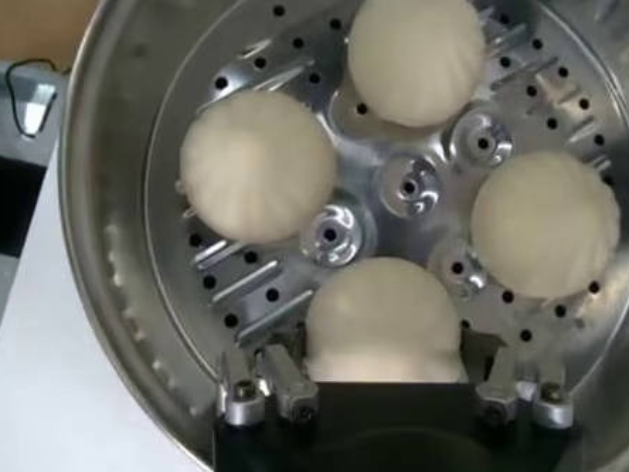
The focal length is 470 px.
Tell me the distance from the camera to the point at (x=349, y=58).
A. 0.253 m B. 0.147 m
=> A.
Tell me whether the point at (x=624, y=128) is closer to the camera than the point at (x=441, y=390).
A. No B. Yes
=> A.
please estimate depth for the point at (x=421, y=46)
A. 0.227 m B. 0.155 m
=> A.
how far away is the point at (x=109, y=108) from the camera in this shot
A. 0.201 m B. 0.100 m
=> A.
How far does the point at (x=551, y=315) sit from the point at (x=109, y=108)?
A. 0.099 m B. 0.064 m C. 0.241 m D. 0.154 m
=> C.
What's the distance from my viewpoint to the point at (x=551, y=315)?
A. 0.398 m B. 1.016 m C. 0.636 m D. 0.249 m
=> D.
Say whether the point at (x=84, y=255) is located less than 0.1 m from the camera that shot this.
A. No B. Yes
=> A.
